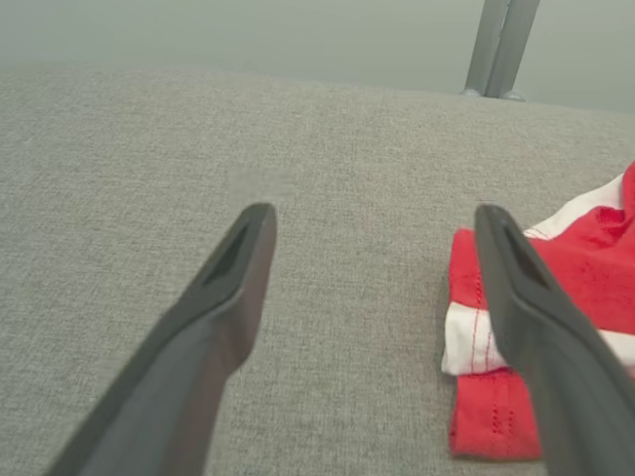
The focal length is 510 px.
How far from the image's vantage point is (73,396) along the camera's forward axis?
0.189 metres

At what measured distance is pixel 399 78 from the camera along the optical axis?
703mm

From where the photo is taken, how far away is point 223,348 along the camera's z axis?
82 mm

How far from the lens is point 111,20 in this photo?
681 millimetres

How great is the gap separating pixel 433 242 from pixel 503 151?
0.114 meters

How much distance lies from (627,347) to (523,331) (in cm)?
12.3

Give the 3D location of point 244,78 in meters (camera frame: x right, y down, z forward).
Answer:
(-0.059, -0.130, 0.405)

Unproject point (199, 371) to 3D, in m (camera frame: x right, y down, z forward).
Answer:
(-0.017, 0.019, 0.075)

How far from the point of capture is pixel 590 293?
180 millimetres

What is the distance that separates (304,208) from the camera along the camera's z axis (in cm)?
26.4

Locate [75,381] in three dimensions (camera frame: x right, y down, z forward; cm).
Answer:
(-8.7, 5.1, 19.3)

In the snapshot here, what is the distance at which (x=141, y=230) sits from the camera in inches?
9.83

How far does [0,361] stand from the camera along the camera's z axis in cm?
19.8

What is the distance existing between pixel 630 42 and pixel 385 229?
0.614 metres

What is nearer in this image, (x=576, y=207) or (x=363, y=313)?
(x=363, y=313)

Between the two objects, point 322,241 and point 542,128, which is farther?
point 542,128

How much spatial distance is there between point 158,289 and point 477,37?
23.53 inches

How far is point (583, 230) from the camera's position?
0.780 feet

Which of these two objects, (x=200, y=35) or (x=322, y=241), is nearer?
(x=322, y=241)

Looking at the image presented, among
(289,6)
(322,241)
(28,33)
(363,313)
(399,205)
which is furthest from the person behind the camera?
(28,33)

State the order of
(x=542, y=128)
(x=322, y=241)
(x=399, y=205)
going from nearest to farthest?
(x=322, y=241) < (x=399, y=205) < (x=542, y=128)

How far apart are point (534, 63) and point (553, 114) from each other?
350mm

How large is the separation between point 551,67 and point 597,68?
0.067 m
